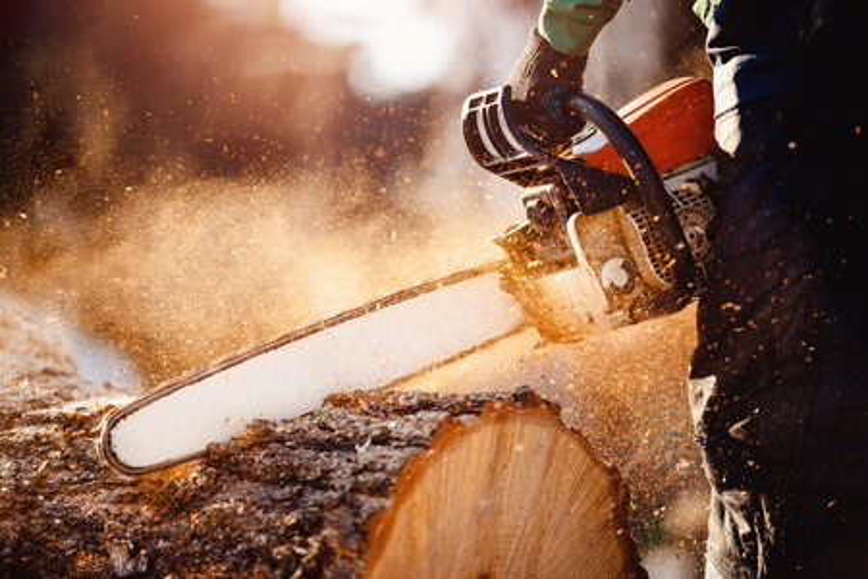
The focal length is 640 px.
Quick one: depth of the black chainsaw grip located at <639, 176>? 52.4 cm
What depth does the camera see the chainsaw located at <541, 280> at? 58.3 cm
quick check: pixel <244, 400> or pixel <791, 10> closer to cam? Pixel <791, 10>
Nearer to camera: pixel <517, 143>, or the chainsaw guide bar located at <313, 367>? Pixel <517, 143>
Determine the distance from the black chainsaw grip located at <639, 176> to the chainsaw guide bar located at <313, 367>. 35.0 cm
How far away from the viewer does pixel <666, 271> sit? 55.2 cm
